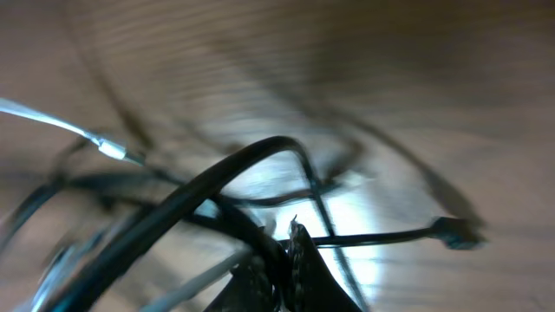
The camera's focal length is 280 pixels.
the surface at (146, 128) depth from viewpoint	17.0 centimeters
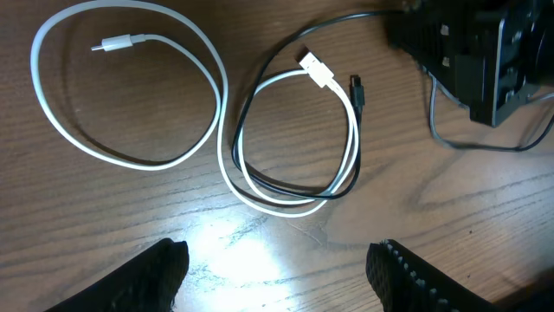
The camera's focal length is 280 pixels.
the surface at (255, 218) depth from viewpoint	21.8 centimeters
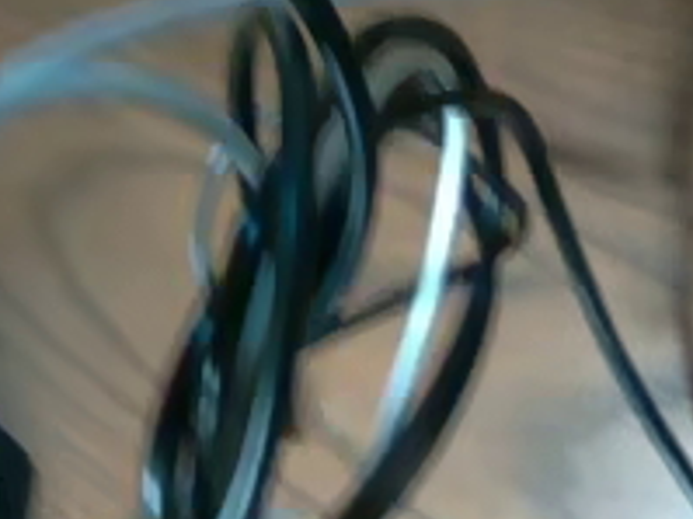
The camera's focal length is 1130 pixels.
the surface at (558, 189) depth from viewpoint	24.4 centimeters
